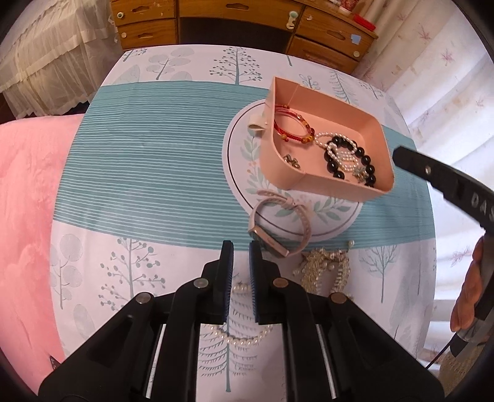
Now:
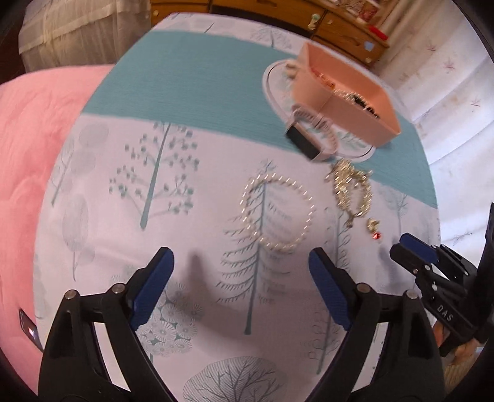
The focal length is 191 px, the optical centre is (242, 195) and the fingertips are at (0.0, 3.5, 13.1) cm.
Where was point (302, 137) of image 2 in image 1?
[264, 242]
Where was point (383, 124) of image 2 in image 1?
[370, 188]
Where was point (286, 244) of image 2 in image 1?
[252, 339]
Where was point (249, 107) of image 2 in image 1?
[207, 201]
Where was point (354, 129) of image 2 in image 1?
[335, 194]
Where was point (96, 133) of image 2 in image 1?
[73, 245]
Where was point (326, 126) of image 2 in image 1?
[299, 209]
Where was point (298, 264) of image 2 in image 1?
[263, 350]
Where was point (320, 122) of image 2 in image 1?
[291, 206]
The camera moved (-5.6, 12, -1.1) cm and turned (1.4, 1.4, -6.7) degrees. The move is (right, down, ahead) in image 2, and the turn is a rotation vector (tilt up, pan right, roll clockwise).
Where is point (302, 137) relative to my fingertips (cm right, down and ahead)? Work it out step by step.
Same point in image 1: (264, 242)
Lens distortion: small
Without the rotation = (264, 242) rotated by (-1.4, -1.4, 6.7) degrees = (253, 249)
Disparity in y = 249 − 137 = 112 px
Pixels from centre = 249 − 195 = 54 px
Depth = (focal length × move down − pixels from centre × move ahead) / disparity = (191 × 12 − 54 × (-1.1)) / 112 = (2292 − (-59.4)) / 112 = 2351.4 / 112 = 21.0 cm
Right of the camera ≈ 7.1 cm
Down from the camera ≈ -6.8 cm
Offset = (right, down, depth) − fingertips = (7.1, -6.8, 21.0) − (0.0, 3.5, 13.1) = (7.1, -10.3, 7.9) cm
If I closed now, would that point be between the fingertips? no
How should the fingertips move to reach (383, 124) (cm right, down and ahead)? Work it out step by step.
Same point in image 1: (370, 188)
Lens distortion: too large to triangulate
Estimated depth ≈ 21.1 cm
Right of the camera ≈ 21.0 cm
Down from the camera ≈ -10.5 cm
Offset = (right, down, depth) − fingertips = (21.0, -10.5, 21.1) − (0.0, 3.5, 13.1) = (21.0, -14.0, 8.0) cm
If I closed now, would that point be between the fingertips? no
